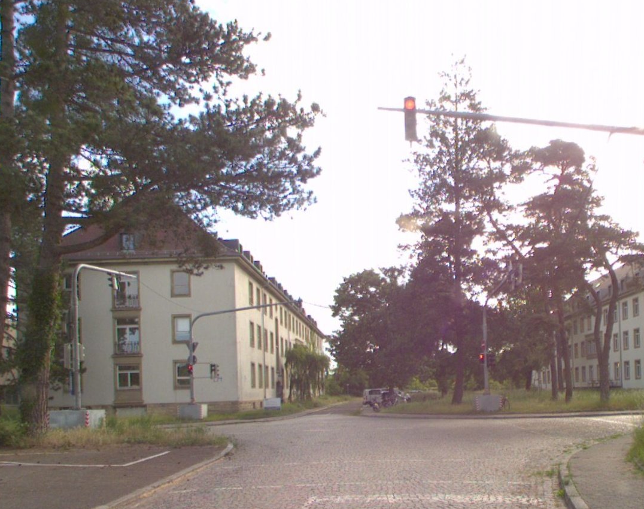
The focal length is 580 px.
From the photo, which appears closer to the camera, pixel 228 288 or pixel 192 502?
pixel 192 502

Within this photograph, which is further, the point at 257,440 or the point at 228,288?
the point at 228,288

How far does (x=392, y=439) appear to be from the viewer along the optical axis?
16.8 m

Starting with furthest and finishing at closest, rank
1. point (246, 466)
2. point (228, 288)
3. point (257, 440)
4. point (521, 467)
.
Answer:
1. point (228, 288)
2. point (257, 440)
3. point (246, 466)
4. point (521, 467)

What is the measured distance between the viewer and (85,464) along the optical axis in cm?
1319

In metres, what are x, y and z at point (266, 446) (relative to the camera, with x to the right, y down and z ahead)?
(-1.65, 5.52, 16.77)

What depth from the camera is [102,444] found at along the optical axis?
16.9 m

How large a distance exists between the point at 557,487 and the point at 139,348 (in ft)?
158

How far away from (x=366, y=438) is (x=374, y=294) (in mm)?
37534

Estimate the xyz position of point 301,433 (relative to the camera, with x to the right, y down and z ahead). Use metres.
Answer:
(-0.78, 6.62, 21.58)

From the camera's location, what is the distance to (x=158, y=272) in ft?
155

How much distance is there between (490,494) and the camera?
764cm

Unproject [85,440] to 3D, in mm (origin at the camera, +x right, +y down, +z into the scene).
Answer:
(-6924, 5396, 17393)

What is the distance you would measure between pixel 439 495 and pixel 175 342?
4030cm

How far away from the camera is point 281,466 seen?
11.6 meters

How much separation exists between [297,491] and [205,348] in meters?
38.0

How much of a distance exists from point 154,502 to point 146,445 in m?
8.25

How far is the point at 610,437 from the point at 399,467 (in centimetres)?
810

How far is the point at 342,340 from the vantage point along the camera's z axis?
183 ft

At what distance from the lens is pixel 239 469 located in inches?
460

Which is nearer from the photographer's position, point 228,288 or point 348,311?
point 228,288

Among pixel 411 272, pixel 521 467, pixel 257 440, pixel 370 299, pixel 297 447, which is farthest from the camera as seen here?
pixel 370 299

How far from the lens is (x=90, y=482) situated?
10580mm
